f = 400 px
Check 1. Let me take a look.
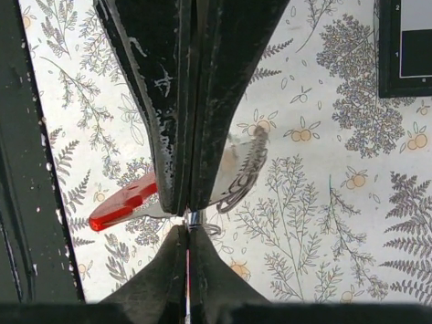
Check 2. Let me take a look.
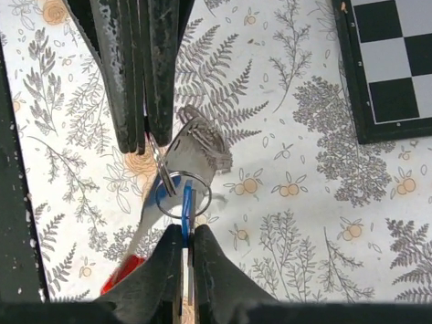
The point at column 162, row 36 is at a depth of 9.9 cm.
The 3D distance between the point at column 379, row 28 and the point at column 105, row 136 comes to 25.6 cm.
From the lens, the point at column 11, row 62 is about 38.2 cm away.
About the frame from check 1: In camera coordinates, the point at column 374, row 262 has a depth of 35.4 cm.
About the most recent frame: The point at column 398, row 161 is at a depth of 34.4 cm.
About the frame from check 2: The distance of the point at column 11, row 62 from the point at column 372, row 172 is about 35.3 cm.
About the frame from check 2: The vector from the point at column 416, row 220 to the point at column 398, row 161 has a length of 5.1 cm.
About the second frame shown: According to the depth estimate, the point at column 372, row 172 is 34.3 cm from the camera.
